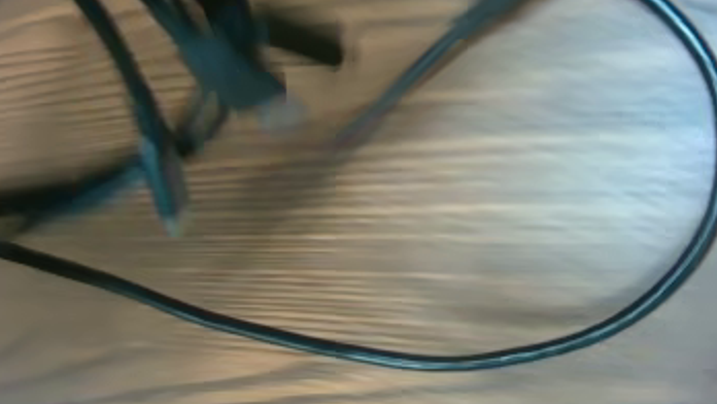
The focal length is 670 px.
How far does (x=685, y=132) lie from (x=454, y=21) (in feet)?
0.26

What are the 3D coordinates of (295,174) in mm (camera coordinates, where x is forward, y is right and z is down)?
(253, -24, -10)

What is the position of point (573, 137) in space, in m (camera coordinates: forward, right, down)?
(0.206, 0.065, -0.020)

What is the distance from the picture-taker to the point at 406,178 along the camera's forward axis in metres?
0.23

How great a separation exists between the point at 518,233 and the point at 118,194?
0.593 ft

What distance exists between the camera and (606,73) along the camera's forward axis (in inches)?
7.92

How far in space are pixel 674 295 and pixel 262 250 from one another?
14.4cm

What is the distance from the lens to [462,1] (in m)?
0.22

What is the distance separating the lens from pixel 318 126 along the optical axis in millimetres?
248

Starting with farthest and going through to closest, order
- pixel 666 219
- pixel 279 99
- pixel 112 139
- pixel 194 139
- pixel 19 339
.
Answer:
pixel 19 339 → pixel 112 139 → pixel 194 139 → pixel 279 99 → pixel 666 219

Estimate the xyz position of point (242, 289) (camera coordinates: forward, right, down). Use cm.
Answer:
(26.6, -4.7, 3.5)

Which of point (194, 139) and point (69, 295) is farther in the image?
point (69, 295)

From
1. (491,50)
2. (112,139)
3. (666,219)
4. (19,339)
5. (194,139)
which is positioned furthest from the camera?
(19,339)

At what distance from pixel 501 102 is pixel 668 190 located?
5.6 centimetres

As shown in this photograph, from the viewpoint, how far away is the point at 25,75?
32.9 centimetres

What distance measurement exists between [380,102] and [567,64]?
64 millimetres

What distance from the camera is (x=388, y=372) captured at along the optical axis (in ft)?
0.77

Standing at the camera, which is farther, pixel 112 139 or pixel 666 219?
pixel 112 139

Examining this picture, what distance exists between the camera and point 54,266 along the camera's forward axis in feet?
1.05

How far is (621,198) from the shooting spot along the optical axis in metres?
0.20

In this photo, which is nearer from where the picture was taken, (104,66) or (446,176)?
(446,176)

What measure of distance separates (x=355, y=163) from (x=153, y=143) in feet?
0.33

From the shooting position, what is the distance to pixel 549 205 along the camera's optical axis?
209mm
